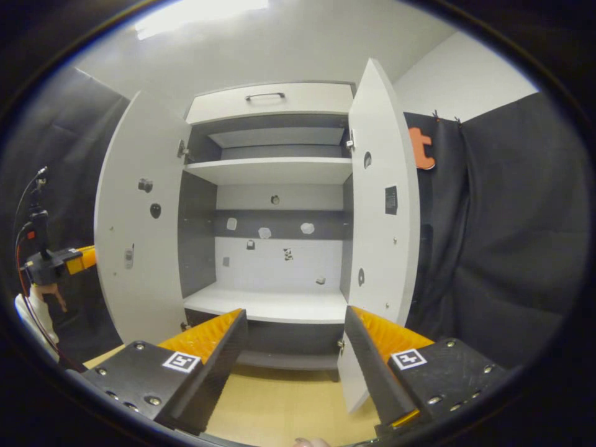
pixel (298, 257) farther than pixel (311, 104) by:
29.3 centimetres.
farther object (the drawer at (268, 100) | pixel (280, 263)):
Pixel (280, 263).
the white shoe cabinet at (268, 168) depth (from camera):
53.5 centimetres.
